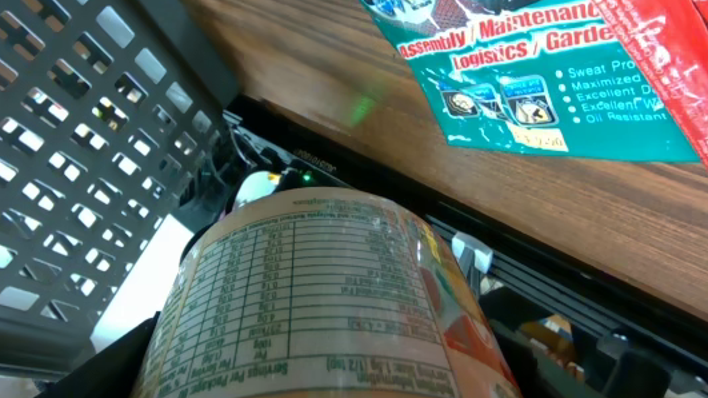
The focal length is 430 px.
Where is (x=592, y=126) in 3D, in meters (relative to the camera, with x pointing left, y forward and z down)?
(-0.078, 0.146, -0.024)

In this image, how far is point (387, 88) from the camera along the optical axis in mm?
231

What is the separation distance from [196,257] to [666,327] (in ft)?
0.84

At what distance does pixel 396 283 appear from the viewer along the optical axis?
0.08 m

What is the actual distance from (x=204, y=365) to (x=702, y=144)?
0.424 feet

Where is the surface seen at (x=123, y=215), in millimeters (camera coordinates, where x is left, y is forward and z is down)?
(177, 321, 13)

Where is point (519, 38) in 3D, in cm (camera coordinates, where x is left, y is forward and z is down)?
(-4.9, 13.0, -4.8)

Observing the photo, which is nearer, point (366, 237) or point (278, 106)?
point (366, 237)

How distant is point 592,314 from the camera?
0.26 meters

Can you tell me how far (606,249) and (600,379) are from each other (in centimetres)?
10.5

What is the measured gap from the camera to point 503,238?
283 mm

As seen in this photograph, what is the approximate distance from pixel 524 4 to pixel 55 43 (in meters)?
0.25

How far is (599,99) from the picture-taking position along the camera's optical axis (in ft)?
0.44

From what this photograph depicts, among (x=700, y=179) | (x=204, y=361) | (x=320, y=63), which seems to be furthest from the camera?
(x=320, y=63)

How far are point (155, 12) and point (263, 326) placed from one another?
291 millimetres

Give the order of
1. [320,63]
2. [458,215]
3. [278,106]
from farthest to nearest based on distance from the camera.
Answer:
[278,106] → [458,215] → [320,63]

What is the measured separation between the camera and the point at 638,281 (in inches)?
9.45

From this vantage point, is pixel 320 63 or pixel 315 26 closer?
pixel 315 26

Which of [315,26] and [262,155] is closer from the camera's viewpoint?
[315,26]

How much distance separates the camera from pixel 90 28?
249 mm

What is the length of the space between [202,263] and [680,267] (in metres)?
0.22

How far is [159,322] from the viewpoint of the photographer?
82 millimetres

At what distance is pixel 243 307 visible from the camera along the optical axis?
2.74 inches
